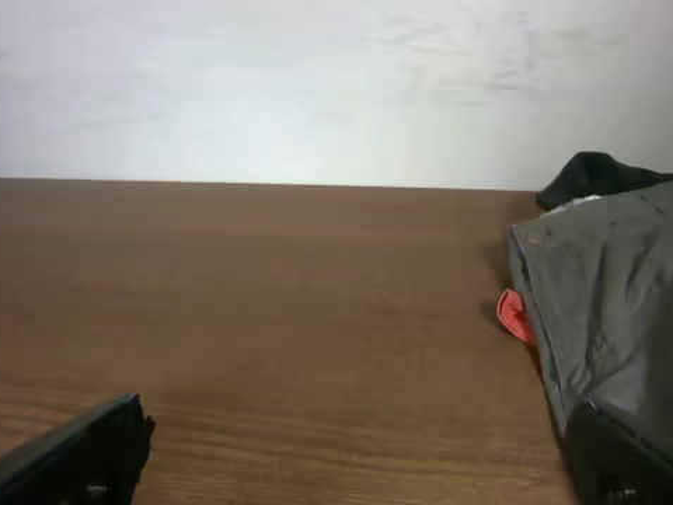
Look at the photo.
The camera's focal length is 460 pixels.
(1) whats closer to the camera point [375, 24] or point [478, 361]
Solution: Point [478, 361].
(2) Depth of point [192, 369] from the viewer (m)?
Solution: 0.345 meters.
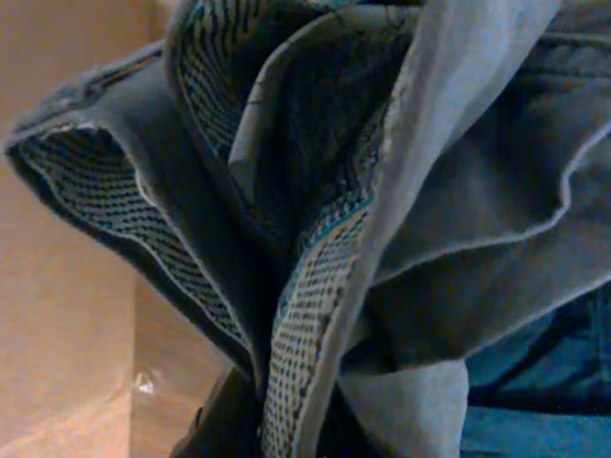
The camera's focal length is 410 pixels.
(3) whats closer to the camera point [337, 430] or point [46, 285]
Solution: Point [337, 430].
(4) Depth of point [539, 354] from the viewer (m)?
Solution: 0.230 meters.
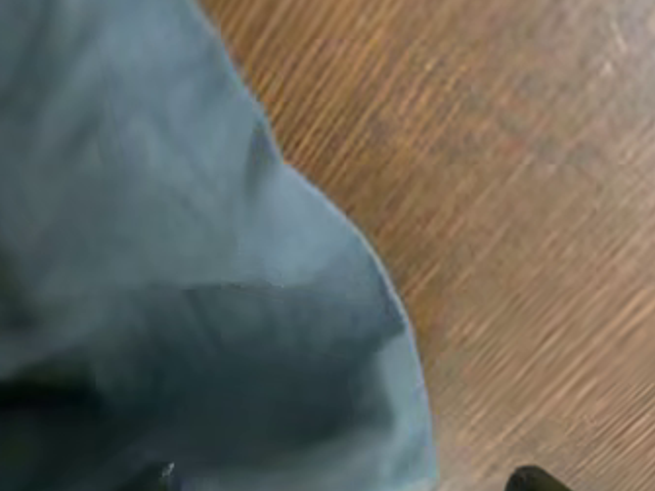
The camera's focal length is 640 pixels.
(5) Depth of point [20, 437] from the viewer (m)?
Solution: 0.154 meters.
